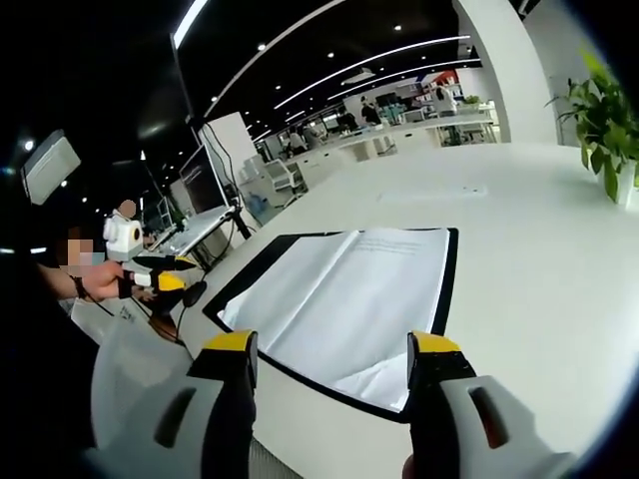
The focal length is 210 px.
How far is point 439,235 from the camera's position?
327 millimetres

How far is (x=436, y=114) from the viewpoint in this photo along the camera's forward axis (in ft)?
11.003

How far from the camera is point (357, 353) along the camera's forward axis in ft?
0.670

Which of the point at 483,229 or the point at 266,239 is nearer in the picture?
the point at 483,229

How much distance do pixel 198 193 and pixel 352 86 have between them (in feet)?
19.614

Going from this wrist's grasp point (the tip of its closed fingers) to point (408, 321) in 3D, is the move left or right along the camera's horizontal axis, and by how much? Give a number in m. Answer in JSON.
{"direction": "right", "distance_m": 0.087}

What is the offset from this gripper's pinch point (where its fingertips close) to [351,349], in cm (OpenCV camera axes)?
(2.3, 5.5, 8.7)

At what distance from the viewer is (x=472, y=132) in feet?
9.353

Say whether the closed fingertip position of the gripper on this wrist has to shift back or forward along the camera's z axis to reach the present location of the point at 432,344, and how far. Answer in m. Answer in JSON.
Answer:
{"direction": "back", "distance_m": 0.047}

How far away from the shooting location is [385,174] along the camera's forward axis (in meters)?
0.761

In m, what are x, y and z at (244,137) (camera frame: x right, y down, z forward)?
(-1.925, -2.467, 4.141)

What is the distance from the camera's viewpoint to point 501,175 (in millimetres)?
419

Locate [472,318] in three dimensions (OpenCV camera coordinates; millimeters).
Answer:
(164, 84, 186)

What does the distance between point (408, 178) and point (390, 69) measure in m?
6.160

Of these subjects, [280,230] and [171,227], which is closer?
[280,230]

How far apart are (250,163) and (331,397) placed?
411.8cm

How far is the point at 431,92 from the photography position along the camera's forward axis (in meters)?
3.136

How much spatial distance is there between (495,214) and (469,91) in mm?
7025

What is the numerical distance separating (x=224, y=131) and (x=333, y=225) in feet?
15.322

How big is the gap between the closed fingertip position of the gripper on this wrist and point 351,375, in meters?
0.094

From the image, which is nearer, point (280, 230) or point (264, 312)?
point (264, 312)

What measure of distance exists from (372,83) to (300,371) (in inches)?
258.63

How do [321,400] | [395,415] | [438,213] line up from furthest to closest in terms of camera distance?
[438,213]
[321,400]
[395,415]

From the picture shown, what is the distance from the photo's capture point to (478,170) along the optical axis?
1.627 feet

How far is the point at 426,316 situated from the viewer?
0.682ft

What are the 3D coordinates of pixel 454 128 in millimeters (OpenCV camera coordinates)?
(2425, -2216, 3040)

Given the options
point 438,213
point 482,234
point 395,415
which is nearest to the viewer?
point 395,415
